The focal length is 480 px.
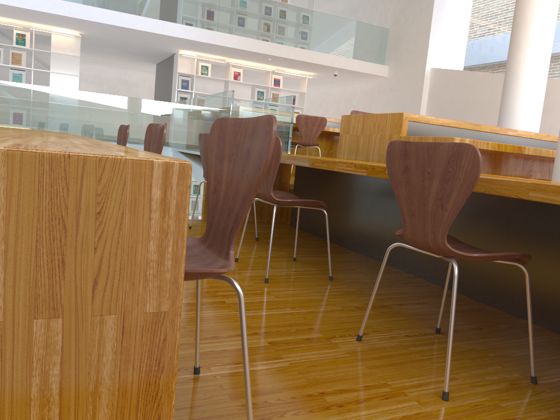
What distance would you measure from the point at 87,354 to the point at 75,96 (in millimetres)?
8085

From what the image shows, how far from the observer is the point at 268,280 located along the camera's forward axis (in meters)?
2.35

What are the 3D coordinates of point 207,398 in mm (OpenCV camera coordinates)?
(-180, 468, 1203)

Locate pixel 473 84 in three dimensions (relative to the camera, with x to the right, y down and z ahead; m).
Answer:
(3.24, -2.10, 8.11)

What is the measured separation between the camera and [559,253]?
6.45ft

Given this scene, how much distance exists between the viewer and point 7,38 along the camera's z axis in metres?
9.93

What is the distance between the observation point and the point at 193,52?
9.39 m

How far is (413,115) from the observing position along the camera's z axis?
326 cm

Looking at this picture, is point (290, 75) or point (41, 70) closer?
point (41, 70)

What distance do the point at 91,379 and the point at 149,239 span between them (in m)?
0.15

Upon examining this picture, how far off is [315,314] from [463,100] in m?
7.43

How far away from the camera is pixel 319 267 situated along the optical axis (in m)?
2.72

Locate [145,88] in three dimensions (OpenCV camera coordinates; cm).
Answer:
(-365, -328, 1313)

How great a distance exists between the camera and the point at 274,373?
1.38m

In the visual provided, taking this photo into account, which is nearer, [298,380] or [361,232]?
[298,380]

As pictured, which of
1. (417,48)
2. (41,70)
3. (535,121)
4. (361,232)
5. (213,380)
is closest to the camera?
(213,380)

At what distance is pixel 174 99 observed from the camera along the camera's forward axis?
948 cm

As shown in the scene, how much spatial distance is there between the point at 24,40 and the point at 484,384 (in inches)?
356

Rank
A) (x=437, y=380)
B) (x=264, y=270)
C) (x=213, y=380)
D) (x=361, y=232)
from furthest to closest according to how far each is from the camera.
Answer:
(x=361, y=232) > (x=264, y=270) > (x=437, y=380) > (x=213, y=380)

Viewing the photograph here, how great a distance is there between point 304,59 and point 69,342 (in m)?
9.23

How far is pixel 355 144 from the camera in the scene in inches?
146

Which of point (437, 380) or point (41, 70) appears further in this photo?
point (41, 70)

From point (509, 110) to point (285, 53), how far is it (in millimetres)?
4777
